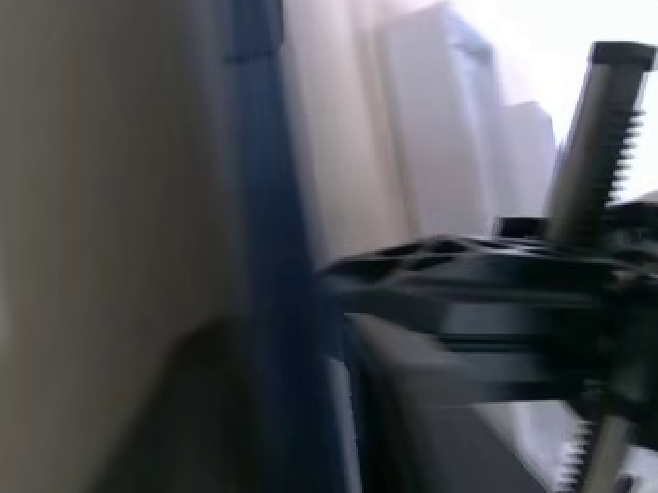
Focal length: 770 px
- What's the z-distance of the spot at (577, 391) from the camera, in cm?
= 15.8
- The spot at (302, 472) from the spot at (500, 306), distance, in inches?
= 3.4
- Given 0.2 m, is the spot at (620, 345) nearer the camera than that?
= Yep.
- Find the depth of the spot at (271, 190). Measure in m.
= 0.076
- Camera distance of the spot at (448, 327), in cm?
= 14.1
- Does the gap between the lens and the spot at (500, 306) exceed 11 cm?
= Yep.
